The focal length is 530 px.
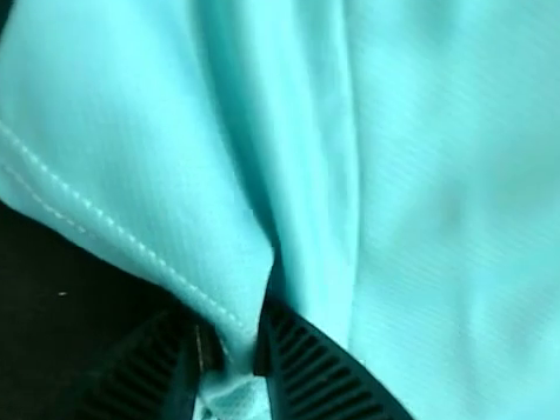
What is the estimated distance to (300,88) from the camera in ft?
0.40

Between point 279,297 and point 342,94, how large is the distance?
0.168 feet

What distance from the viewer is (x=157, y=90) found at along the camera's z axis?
0.360 feet

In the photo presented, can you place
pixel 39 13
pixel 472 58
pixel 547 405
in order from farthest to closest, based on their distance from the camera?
1. pixel 547 405
2. pixel 472 58
3. pixel 39 13

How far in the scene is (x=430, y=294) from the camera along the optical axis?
0.14 meters

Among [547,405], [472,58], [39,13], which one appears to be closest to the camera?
[39,13]

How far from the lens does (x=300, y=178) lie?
0.13 metres

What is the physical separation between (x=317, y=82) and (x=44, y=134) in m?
0.06

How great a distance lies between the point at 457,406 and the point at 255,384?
0.06m

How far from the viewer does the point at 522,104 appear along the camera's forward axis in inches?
5.09

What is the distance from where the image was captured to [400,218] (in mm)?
136

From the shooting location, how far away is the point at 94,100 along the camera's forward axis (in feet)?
0.35

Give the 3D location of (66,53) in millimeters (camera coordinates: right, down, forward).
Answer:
(-43, -31, 105)

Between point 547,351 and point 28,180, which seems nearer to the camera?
point 28,180

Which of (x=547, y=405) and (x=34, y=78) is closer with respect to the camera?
(x=34, y=78)

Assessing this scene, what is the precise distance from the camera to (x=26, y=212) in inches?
4.70

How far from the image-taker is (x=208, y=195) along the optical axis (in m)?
0.12

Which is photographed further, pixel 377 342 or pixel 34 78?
pixel 377 342

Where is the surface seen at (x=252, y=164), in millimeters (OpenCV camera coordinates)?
(-6, -11, 123)

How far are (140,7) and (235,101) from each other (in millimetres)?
27

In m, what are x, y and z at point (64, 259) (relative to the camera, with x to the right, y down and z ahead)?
(-0.056, 0.013, 0.137)

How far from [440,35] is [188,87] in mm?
58

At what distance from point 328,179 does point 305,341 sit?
4.1 centimetres
